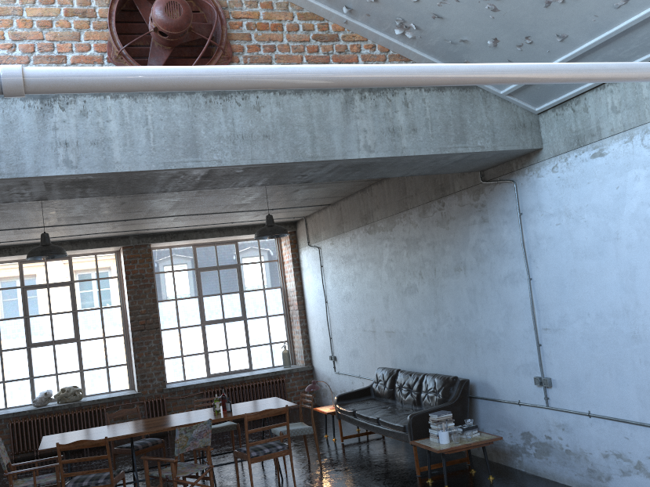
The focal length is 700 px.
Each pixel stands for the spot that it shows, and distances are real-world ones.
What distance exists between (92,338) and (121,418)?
179cm

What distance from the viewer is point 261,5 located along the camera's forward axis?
6297 mm

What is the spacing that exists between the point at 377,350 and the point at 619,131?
6.17 m

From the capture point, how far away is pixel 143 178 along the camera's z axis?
19.7ft

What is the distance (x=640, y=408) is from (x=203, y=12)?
17.2ft

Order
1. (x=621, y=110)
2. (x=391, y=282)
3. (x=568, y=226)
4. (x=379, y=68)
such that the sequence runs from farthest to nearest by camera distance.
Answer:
1. (x=391, y=282)
2. (x=568, y=226)
3. (x=621, y=110)
4. (x=379, y=68)

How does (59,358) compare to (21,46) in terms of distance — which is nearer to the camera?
(21,46)

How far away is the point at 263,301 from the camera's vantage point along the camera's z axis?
600 inches

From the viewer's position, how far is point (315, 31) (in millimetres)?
6447

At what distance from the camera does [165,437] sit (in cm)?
1282

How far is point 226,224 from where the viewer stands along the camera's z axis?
1375 cm

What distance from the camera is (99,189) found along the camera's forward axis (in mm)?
6238

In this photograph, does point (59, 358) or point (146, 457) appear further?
point (59, 358)

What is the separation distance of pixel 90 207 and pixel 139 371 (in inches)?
184

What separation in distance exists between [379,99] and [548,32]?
1558mm

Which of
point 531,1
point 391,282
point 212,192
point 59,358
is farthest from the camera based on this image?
point 59,358

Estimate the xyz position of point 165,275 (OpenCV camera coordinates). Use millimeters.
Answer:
(-3360, 688, 14603)

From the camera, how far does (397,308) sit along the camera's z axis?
1051cm

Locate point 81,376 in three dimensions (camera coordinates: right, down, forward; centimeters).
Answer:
(-487, 268, 1380)

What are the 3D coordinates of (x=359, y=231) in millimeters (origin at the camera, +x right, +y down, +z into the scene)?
(573, -201, 11593)

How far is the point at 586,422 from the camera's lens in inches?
267

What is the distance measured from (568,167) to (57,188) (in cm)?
469
